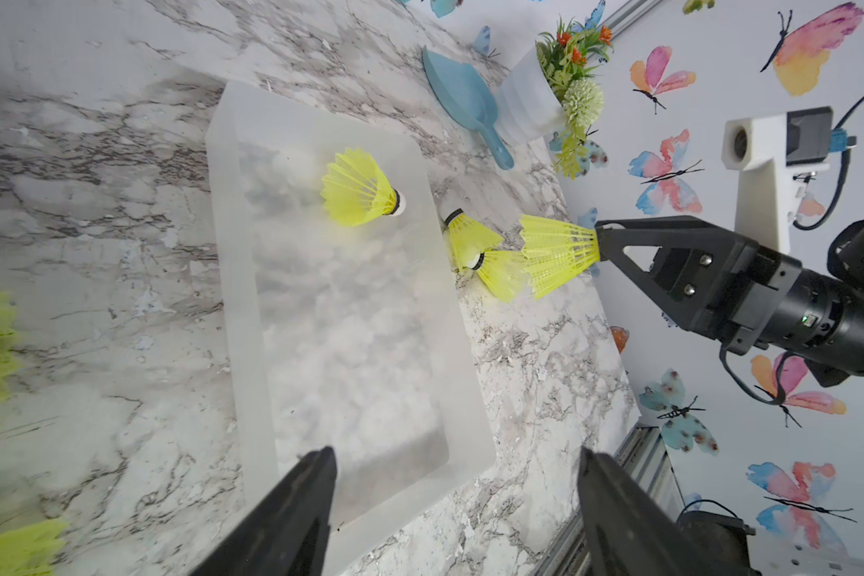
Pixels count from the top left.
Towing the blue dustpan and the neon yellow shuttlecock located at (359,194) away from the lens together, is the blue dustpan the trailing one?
No
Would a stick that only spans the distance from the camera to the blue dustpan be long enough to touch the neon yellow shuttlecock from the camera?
Yes
